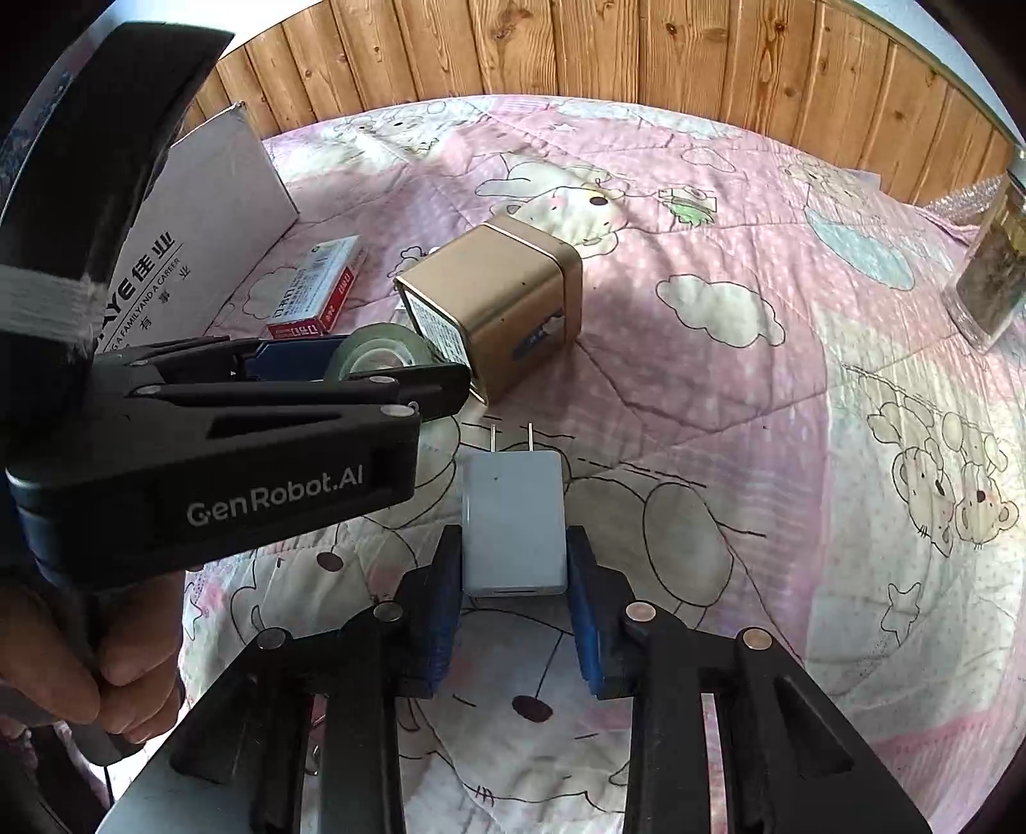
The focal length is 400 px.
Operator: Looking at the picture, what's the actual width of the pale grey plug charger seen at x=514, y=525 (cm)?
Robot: 3.0 centimeters
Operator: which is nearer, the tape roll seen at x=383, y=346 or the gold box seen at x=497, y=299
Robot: the gold box
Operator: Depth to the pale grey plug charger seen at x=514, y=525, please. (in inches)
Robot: 4.4 inches
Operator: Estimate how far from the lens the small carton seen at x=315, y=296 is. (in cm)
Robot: 17.5 centimeters
